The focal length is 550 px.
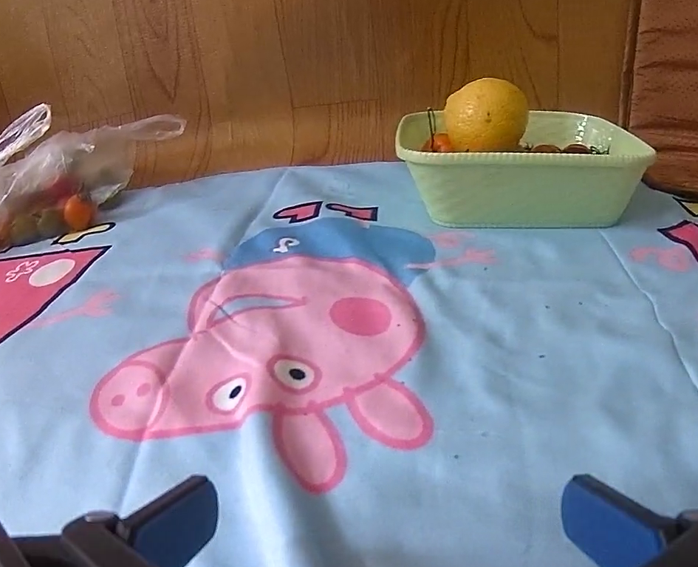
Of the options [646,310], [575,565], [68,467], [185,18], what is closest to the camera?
[575,565]

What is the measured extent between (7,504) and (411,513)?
0.168m

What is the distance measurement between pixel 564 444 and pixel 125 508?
0.166 meters

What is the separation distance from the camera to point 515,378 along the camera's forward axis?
0.718 ft

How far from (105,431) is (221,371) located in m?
0.061

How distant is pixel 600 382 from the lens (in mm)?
209

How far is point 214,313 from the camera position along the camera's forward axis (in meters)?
0.289

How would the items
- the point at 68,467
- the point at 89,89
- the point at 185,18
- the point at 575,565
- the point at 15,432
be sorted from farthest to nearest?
the point at 89,89 → the point at 185,18 → the point at 15,432 → the point at 68,467 → the point at 575,565

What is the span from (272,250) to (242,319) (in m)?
0.081

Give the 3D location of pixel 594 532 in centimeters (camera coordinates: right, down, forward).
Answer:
(5.7, 5.7, 10.9)

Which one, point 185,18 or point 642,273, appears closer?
point 642,273

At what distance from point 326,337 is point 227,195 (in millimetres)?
245

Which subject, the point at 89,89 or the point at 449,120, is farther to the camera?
the point at 89,89

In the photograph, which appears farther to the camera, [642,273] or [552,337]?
[642,273]

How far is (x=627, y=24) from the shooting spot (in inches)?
17.77

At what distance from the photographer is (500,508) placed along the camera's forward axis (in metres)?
0.166

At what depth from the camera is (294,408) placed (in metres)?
0.220

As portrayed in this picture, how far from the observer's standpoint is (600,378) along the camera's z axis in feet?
0.695

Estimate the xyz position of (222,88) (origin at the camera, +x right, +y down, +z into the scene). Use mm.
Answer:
(-133, -205, 541)

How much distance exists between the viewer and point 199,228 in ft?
1.308

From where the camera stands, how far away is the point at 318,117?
548 mm

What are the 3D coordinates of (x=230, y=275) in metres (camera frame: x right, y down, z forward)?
(-0.071, -0.006, 0.326)

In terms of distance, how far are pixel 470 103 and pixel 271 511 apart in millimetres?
300
